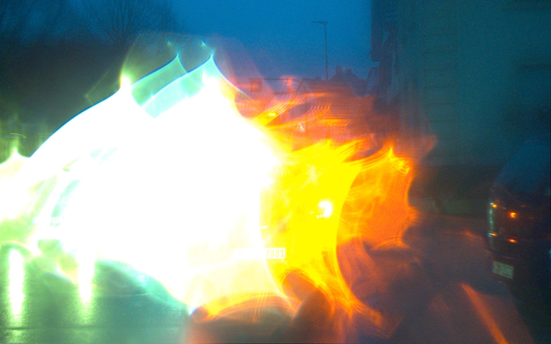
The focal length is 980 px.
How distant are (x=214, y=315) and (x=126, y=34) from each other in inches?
1735

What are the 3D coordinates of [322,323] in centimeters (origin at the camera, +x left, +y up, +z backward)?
(-46, -146, -930)

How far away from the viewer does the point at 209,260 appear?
9.67m

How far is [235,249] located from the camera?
9651 mm

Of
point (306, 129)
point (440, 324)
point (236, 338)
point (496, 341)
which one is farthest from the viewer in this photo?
point (306, 129)

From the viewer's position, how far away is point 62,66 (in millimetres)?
38403

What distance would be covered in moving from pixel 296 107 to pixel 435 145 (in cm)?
4647

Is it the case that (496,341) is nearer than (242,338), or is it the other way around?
(496,341)

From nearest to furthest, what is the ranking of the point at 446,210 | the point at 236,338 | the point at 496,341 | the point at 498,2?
the point at 496,341 < the point at 236,338 < the point at 446,210 < the point at 498,2

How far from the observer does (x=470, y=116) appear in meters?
21.4

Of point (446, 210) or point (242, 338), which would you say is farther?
point (446, 210)

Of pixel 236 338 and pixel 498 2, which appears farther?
pixel 498 2

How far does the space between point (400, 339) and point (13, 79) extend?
1024 inches

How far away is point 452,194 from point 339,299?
10.5 m

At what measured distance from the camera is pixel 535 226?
25.7 ft

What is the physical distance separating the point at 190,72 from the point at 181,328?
45.2 meters

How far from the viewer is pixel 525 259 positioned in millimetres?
7894

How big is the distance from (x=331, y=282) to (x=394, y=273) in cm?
242

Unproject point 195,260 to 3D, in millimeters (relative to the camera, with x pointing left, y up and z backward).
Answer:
(768, -898, -9662)

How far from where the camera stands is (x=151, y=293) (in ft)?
34.2

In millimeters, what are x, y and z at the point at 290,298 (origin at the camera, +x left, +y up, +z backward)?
(-162, -1264, -9590)

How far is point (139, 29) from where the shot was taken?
5219cm

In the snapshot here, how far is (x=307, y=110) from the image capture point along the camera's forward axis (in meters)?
68.2
